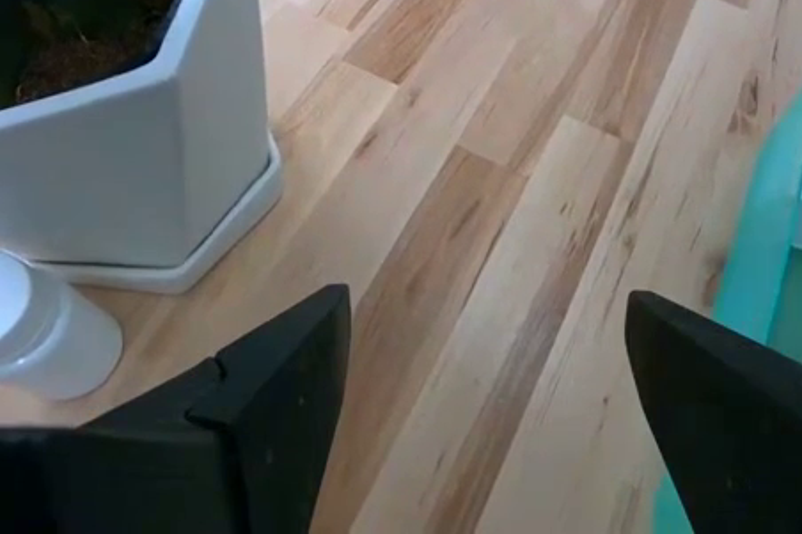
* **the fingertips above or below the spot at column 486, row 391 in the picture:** Above.
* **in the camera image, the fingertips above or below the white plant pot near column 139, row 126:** Below.
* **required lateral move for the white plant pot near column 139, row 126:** Left.
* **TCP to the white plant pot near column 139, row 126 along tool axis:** 2.4 in.
